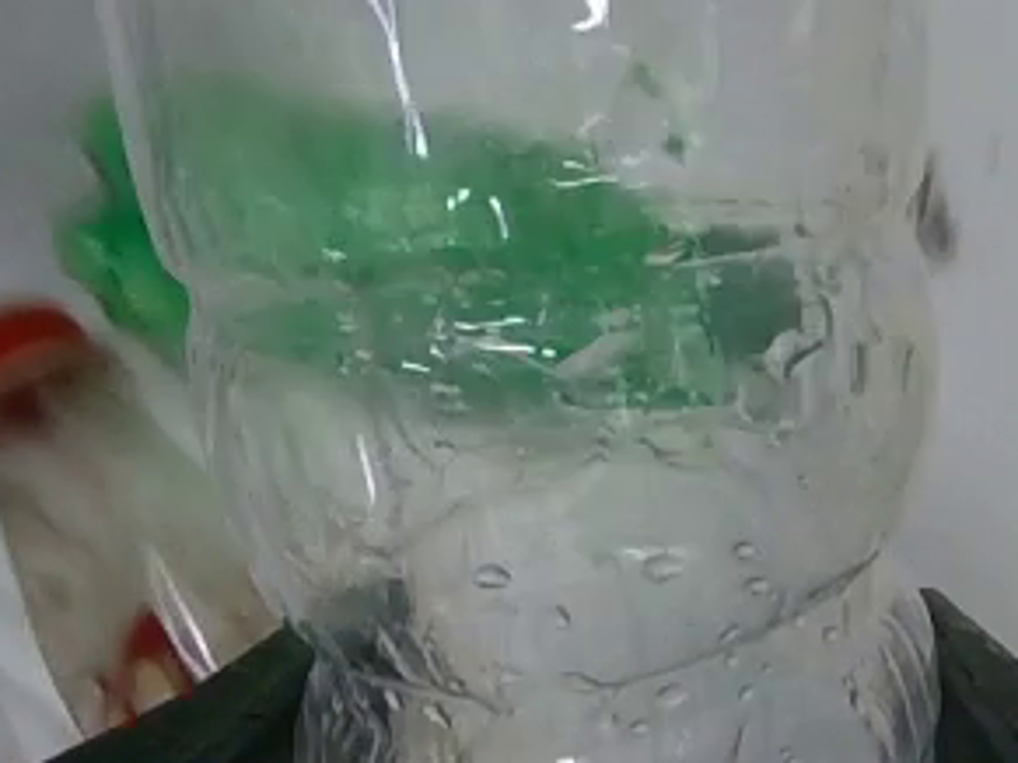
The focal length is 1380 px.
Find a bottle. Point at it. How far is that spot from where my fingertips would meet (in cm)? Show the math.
Where the fingertips would meet: at (645, 615), depth ≈ 14.9 cm
Bottle: at (134, 586), depth ≈ 27.8 cm
Ahead = object depth - fingertip depth = 27.8 - 14.9 = 12.9 cm
Right of the fingertips ≈ -10.9 cm
Down from the fingertips ≈ 1.1 cm
Distance = sqrt(ahead^2 + right^2 + down^2) = sqrt(12.9^2 + (-10.9)^2 + 1.1^2) = 16.9 cm
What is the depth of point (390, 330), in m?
0.143
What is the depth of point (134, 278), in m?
0.303
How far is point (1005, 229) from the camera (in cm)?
33.3
